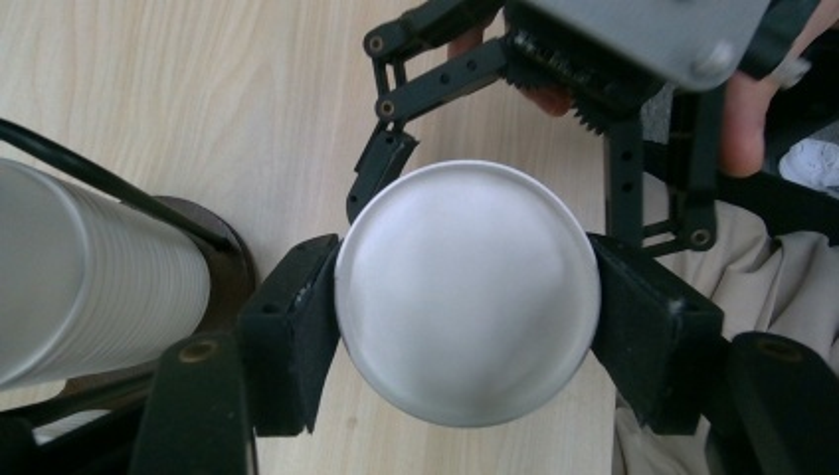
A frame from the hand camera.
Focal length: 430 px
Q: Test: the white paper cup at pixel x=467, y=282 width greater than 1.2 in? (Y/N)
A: Y.
